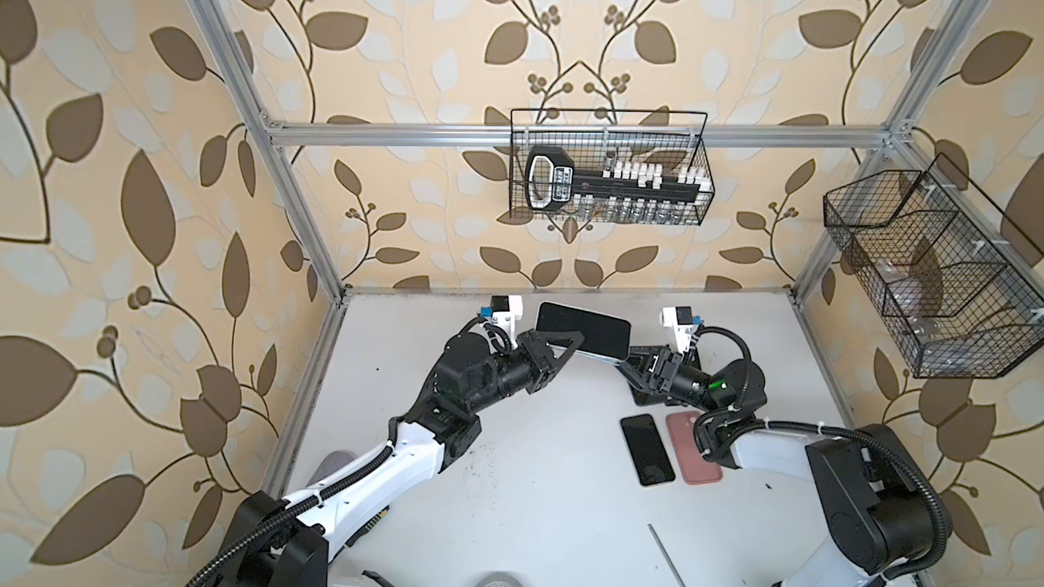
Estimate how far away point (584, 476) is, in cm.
92.3
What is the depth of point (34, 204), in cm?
53.9
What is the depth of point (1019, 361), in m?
0.66
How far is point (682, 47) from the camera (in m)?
0.83
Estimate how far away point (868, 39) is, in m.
0.82
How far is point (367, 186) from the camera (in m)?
1.05
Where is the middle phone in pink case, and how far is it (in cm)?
(651, 463), 93.3 cm
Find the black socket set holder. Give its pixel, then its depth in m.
(551, 183), 0.852 m
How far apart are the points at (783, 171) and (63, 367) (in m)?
1.21
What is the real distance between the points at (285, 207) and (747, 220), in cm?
102.1
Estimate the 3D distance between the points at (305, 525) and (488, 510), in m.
0.49
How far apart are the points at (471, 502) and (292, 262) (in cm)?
65.8
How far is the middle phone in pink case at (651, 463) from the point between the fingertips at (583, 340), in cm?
34.5
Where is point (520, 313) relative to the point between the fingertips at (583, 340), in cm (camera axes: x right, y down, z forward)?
-9.4, -3.9, -1.1
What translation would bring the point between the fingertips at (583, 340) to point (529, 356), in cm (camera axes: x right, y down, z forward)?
-8.0, 2.3, -6.7
